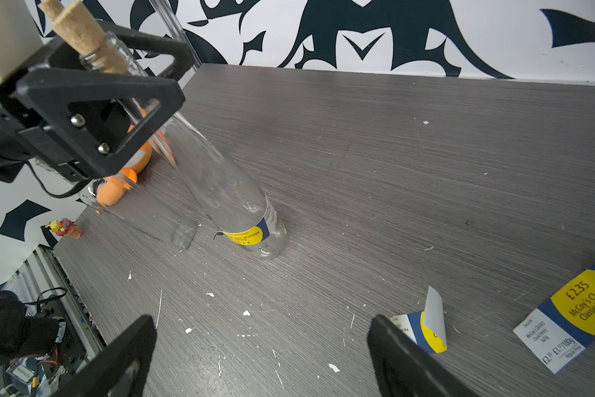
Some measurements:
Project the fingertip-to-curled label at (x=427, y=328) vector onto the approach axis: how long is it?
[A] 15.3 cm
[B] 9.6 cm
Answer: [B]
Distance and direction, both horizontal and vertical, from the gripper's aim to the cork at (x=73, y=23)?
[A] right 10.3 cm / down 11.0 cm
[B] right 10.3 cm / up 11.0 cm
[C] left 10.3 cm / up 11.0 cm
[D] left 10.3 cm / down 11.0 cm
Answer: [C]
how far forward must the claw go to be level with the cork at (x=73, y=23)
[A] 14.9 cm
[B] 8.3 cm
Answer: [B]
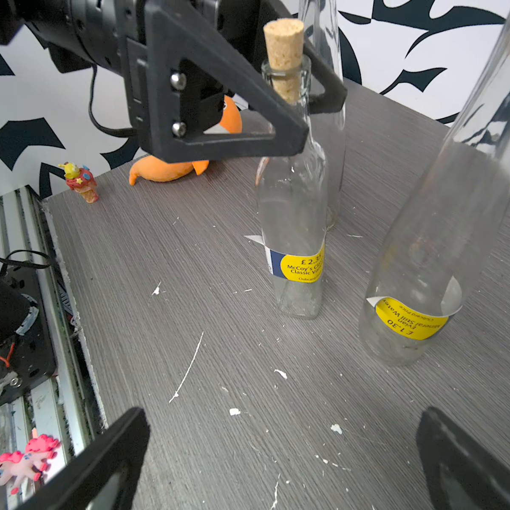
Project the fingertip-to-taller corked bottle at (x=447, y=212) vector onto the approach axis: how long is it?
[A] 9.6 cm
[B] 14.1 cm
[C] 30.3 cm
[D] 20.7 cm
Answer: [A]
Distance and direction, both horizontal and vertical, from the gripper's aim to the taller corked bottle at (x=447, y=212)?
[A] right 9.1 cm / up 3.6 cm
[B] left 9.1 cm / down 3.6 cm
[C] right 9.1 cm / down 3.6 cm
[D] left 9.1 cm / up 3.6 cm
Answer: [A]
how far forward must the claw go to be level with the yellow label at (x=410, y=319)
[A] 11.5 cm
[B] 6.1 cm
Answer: [A]
